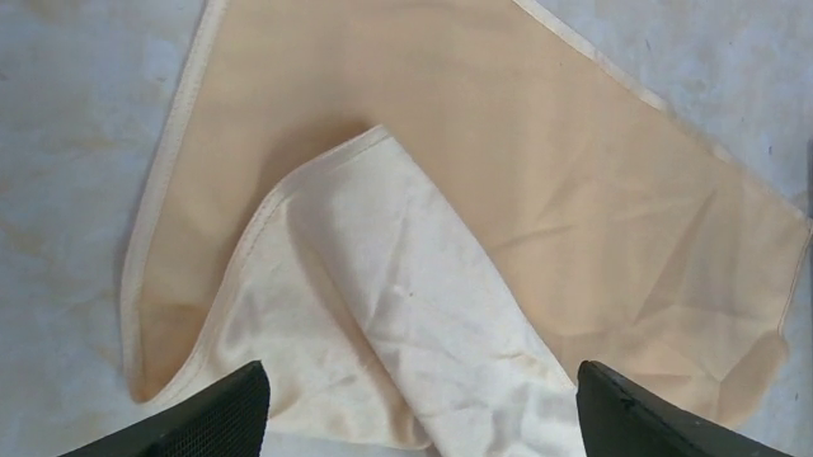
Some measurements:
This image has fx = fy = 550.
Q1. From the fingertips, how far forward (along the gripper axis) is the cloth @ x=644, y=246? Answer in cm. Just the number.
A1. 19

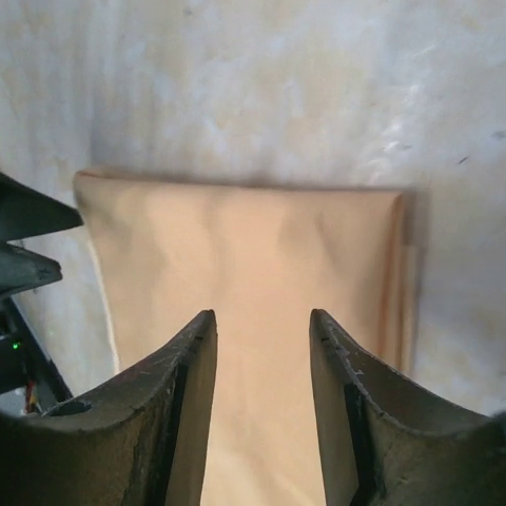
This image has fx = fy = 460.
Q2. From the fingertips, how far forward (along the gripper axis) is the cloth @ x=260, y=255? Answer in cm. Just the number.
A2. 5

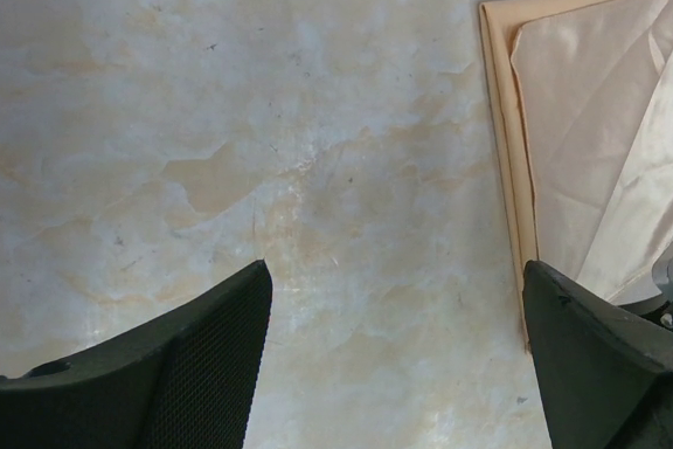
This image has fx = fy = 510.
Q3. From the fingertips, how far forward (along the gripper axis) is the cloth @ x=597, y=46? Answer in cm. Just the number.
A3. 23

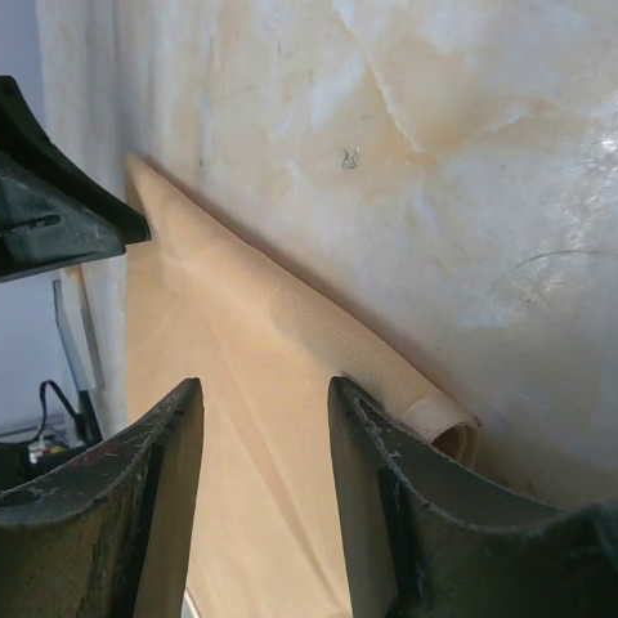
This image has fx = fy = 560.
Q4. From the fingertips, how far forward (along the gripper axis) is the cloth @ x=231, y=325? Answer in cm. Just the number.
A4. 5

